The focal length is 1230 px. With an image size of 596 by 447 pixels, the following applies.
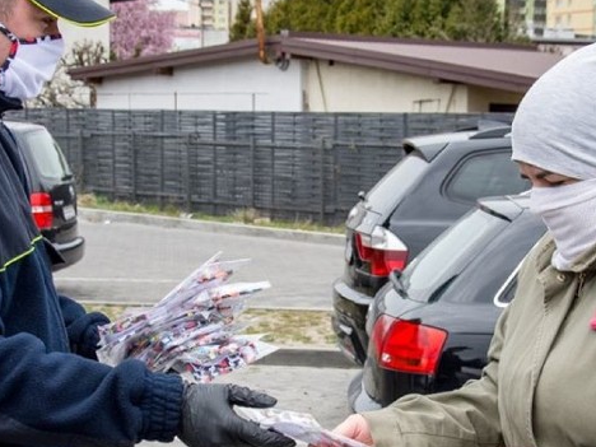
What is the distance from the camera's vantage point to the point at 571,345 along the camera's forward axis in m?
2.43

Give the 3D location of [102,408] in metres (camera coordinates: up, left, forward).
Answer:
(-0.36, 0.39, 2.39)

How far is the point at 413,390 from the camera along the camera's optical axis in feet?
19.6

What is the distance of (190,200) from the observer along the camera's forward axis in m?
24.3

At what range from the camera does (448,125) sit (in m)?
20.9

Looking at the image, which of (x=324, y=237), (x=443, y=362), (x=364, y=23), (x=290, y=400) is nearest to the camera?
(x=443, y=362)

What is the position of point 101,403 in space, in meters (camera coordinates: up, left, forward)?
(-0.35, 0.39, 2.40)

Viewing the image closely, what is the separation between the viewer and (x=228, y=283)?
2.96 meters

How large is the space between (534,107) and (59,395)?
43.3 inches

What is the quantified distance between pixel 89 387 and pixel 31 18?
0.88m

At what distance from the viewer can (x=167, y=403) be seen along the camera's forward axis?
244cm

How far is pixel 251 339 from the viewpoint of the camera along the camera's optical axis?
287 centimetres

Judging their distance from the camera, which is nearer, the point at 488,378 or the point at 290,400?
the point at 488,378

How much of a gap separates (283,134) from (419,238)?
1381 centimetres

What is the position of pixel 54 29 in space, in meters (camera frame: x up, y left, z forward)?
(0.45, 0.57, 2.84)

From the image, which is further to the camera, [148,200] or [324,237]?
[148,200]

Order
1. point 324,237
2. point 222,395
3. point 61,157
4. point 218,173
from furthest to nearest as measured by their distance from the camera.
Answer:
point 218,173 > point 324,237 > point 61,157 > point 222,395

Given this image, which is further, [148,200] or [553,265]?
[148,200]

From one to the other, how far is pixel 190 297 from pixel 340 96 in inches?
1059

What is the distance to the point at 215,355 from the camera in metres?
2.79

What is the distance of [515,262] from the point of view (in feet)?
20.4

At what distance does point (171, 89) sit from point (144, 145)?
28.9ft

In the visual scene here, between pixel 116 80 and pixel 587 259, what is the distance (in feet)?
110
